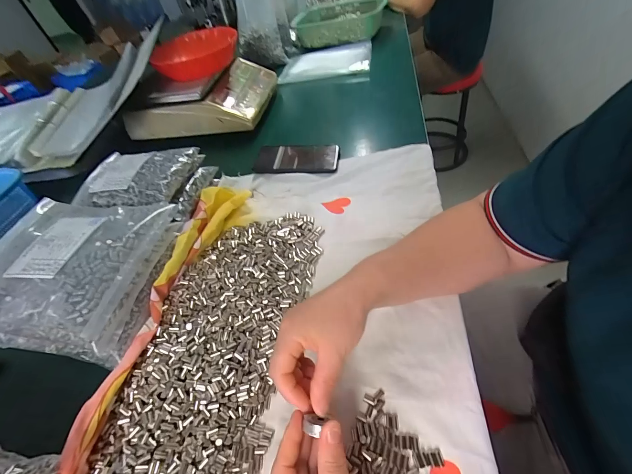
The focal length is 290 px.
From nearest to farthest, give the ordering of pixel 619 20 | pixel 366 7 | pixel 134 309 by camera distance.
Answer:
pixel 134 309, pixel 366 7, pixel 619 20

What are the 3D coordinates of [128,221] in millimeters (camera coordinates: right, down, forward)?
(-244, -20, 377)

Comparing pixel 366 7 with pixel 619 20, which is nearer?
pixel 366 7

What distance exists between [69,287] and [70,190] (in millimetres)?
622

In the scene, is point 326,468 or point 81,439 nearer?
point 326,468

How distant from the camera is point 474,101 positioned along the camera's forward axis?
1.345 metres

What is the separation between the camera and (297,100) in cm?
87.7

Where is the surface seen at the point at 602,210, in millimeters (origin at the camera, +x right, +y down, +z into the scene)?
(200, -19, 202)

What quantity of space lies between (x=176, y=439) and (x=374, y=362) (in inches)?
8.08

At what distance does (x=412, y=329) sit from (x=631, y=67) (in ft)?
5.883

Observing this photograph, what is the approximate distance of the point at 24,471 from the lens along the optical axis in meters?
0.221

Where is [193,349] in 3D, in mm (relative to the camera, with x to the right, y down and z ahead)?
(-139, 128, 330)

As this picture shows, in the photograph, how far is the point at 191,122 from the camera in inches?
26.30

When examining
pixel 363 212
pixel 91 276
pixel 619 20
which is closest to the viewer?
pixel 91 276

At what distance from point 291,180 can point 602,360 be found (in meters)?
0.455

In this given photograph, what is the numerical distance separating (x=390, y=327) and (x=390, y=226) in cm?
15.2

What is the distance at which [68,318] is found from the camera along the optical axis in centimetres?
29.2

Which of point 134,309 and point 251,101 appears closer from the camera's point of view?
point 134,309

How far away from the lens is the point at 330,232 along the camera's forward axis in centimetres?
43.3

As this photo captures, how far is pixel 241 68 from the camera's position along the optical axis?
0.766m

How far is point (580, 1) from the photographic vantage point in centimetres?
107.2

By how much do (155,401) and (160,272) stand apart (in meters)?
0.165

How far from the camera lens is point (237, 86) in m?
0.704
